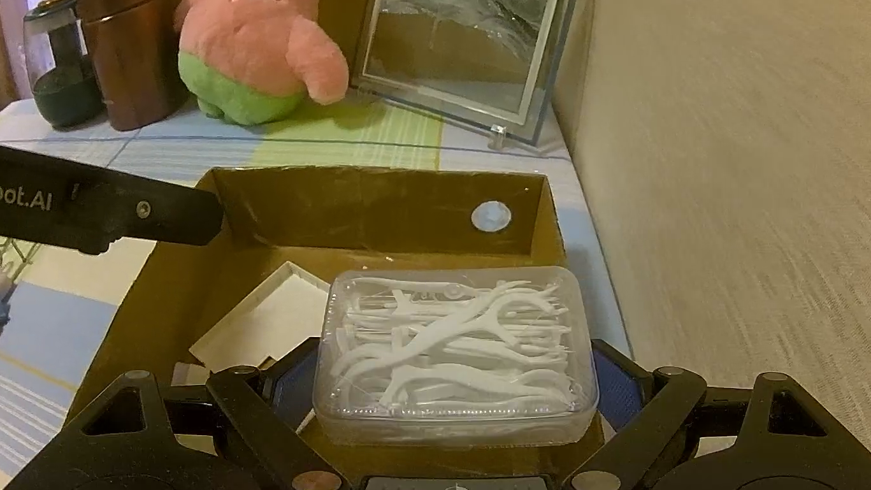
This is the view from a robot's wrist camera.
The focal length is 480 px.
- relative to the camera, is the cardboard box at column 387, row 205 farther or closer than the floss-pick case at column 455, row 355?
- farther
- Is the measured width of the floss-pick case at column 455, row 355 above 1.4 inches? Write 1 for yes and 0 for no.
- 1
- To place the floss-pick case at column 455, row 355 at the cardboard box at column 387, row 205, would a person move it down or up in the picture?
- up
